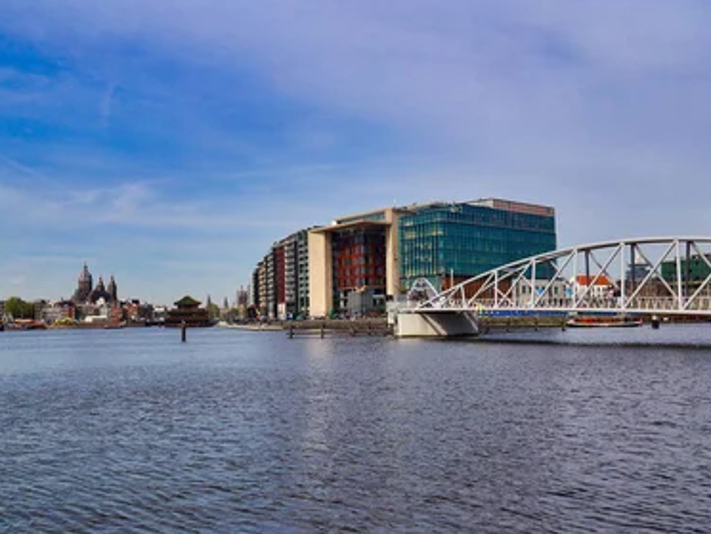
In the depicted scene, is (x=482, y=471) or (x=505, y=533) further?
(x=482, y=471)

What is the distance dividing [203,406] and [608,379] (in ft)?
96.9

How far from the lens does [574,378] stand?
5638 centimetres

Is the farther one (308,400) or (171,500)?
(308,400)

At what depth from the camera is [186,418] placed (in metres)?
38.7

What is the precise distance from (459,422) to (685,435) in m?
9.63

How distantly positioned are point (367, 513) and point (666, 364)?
55458 millimetres

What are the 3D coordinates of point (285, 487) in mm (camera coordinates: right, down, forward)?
(-2199, 6906, 23324)

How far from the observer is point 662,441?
29.7 metres

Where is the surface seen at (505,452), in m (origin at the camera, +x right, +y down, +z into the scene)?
(5.56, 6.91, 27.93)

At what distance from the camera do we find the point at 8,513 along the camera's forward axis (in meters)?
20.9

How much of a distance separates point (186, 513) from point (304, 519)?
3374 millimetres

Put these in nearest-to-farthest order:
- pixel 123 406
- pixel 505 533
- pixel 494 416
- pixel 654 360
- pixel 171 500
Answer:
pixel 505 533 → pixel 171 500 → pixel 494 416 → pixel 123 406 → pixel 654 360

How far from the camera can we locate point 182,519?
1992 centimetres

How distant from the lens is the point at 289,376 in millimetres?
63229

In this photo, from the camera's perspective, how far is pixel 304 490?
75.0ft

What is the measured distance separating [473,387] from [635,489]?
2804 centimetres

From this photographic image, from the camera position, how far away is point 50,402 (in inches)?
1868

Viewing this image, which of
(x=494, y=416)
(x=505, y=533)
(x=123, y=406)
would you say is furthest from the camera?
(x=123, y=406)

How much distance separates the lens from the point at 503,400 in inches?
1694

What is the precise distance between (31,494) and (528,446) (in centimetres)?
1782

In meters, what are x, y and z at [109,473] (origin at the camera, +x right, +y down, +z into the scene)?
(-8.56, 7.20, 25.71)

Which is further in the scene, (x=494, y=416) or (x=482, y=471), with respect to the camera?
(x=494, y=416)
